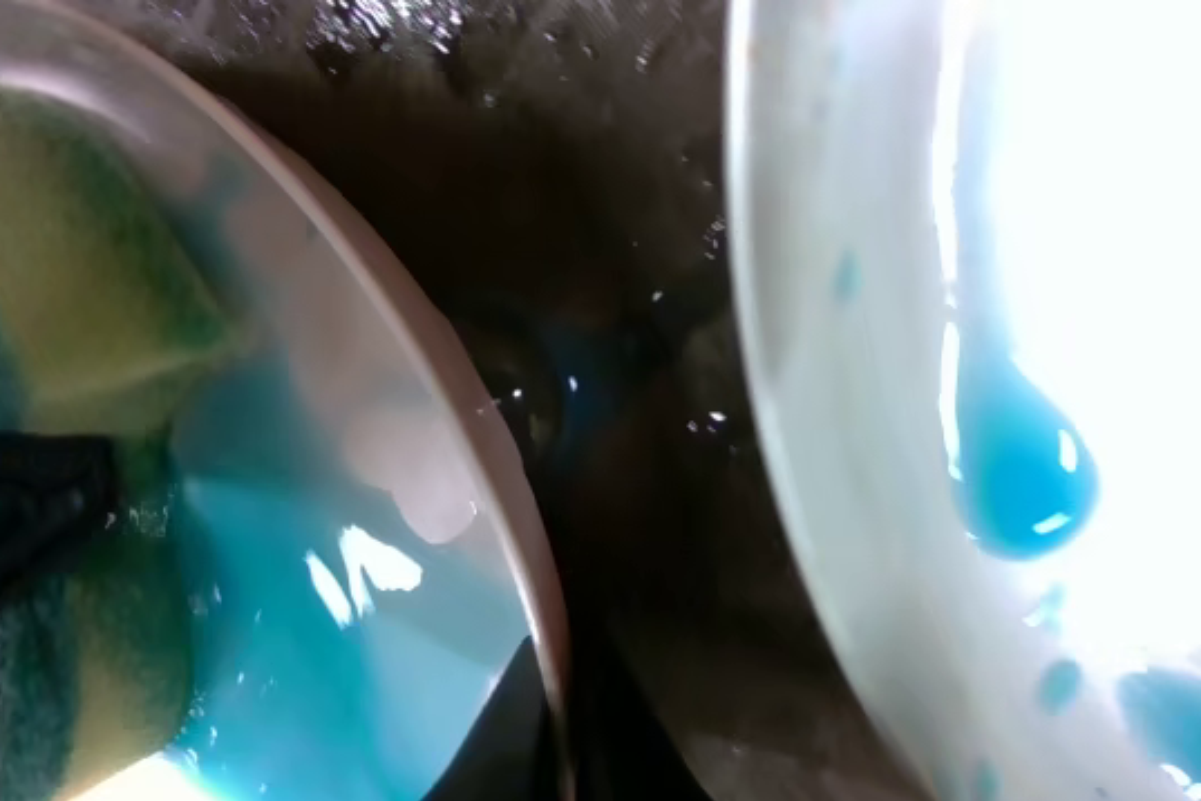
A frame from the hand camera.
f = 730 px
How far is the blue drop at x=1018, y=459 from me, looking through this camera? 6.8 cm
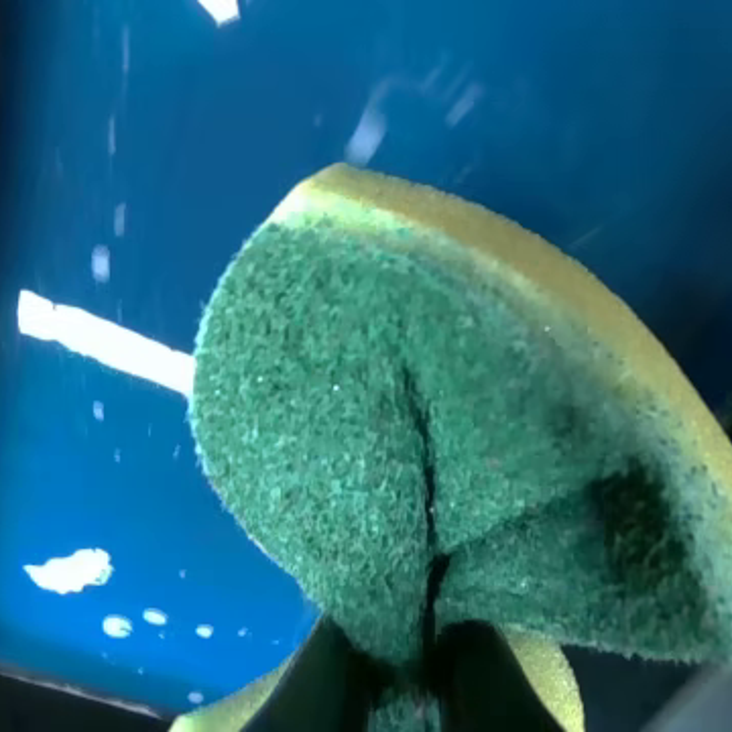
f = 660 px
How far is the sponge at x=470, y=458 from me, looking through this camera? 7.4 cm
